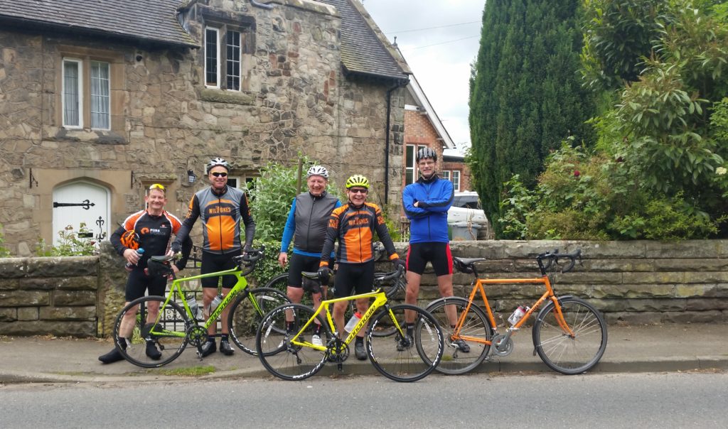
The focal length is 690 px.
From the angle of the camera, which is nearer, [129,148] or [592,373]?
[592,373]

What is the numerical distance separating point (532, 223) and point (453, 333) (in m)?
3.32

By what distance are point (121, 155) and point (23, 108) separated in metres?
2.05

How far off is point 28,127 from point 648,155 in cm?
1118

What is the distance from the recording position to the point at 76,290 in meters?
7.95

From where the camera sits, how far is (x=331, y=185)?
9.94 metres

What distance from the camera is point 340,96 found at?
17.6 metres

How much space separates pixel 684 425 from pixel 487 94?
9299 mm

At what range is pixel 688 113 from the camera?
27.8 feet

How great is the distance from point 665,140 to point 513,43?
17.6 ft

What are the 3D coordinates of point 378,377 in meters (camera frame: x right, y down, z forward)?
(0.14, 1.61, 6.80)

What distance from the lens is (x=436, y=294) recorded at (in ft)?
27.6

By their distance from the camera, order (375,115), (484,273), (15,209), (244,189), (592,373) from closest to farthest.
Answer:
(592,373)
(484,273)
(244,189)
(15,209)
(375,115)

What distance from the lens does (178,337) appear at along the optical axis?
705cm

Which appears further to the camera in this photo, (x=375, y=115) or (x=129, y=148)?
(x=375, y=115)

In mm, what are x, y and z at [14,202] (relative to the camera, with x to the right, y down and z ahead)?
(-6751, -240, 13312)

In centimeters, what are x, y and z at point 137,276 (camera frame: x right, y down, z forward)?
(-232, 64, 707)

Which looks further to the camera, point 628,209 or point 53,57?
point 53,57

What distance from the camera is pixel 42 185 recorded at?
13.6 m

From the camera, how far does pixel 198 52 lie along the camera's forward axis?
15273 mm

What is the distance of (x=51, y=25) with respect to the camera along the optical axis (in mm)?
13117

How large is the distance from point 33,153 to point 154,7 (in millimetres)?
4304

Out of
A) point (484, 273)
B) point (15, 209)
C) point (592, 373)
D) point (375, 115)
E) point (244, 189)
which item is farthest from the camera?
point (375, 115)
